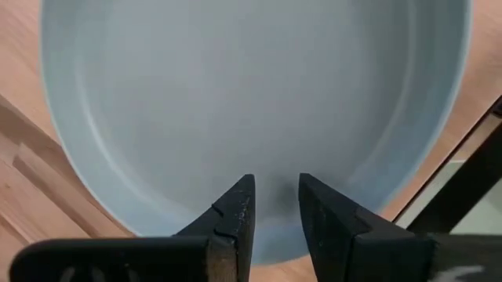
Say how far the tool tip is from the white plate located at x=208, y=91. Answer in a sentence.
=> The white plate located at x=208, y=91 is 0.060 m away.
